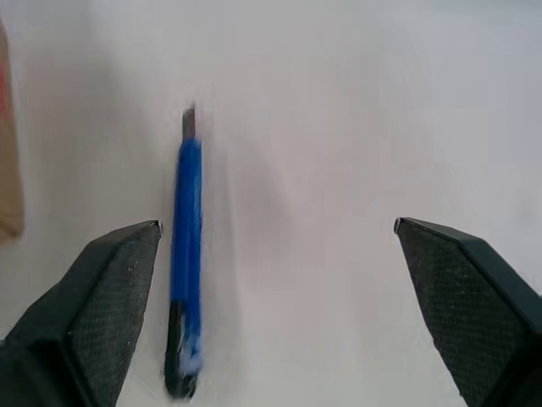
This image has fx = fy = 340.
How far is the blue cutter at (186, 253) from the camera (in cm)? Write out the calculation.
Real span: about 1.4 cm
Endpoints: (171, 253), (200, 253)
Span in the image = 200 - 171 = 29 px
Distance = focal length * real span / span in the image = 340 * 1.4 / 29 = 16.4 cm
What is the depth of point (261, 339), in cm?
15.3
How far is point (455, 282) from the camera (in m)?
0.073
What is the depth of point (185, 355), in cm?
14.7
